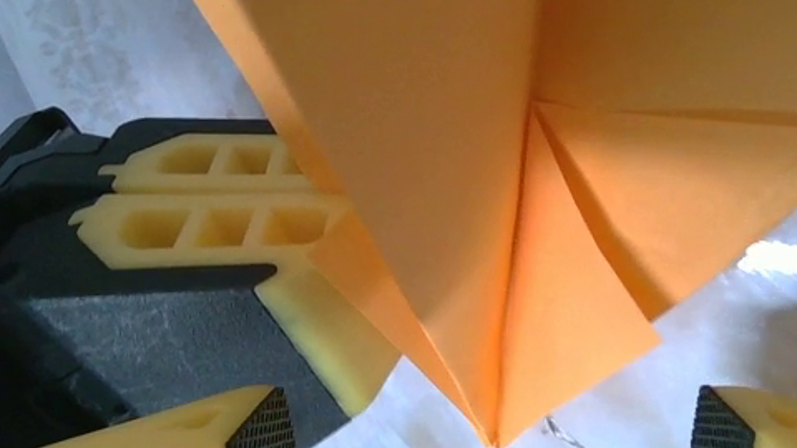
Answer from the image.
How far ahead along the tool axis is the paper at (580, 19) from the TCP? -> 2.4 cm
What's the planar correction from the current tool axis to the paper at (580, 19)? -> 1.2 cm right / 5.2 cm up
